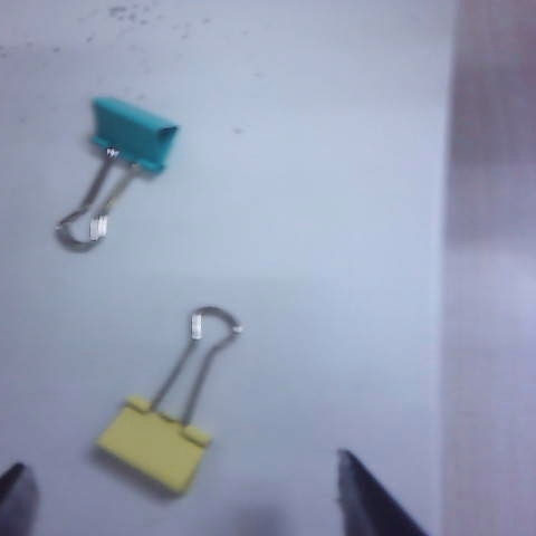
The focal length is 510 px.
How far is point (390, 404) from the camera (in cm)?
12.8
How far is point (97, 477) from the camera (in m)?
0.133
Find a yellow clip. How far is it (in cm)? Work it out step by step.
Location: (158, 443)
Edges: (138, 470), (235, 319)
Span in the image = √((235 − 138)² + (470 − 319)²) = 179 px
Real span ≈ 4.5 cm
Depth = focal length × real span / span in the image = 510 × 4.5 / 179 = 12.8 cm
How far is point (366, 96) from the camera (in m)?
0.154
